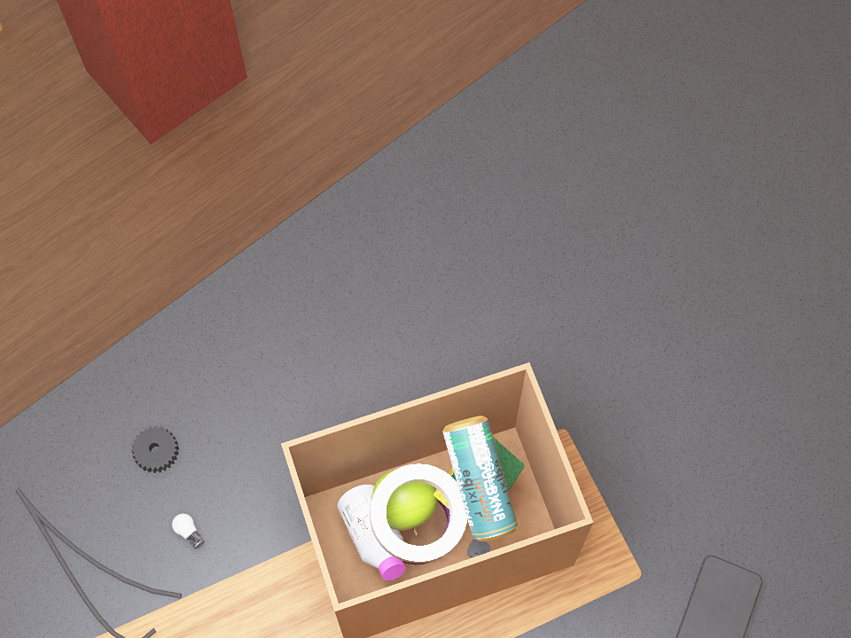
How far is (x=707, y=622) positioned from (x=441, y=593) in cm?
34.6

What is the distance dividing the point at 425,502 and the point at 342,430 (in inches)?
5.43

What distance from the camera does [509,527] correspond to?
154.4 centimetres

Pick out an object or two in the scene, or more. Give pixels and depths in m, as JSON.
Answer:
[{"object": "bottle", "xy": [363, 533], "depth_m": 1.654}, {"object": "gear", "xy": [158, 457], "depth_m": 1.768}]

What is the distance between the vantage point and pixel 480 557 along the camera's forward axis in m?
1.511

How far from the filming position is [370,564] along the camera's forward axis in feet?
5.446

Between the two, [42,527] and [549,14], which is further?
[549,14]

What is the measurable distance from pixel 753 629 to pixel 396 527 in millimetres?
464

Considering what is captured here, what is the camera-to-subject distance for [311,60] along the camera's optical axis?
2.874 m

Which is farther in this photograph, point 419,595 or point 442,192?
point 442,192

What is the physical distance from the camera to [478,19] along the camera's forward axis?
2.912m

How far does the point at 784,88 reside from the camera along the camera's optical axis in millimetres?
1994

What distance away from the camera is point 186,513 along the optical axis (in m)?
1.756

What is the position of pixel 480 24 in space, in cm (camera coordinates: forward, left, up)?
(290.7, -11.5, 62.0)

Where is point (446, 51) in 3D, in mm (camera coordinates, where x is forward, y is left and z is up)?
(2881, -43, 558)

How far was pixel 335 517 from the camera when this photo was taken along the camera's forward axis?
175.0 centimetres

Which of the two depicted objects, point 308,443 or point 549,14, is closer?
point 308,443

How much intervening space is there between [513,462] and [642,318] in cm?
31.6
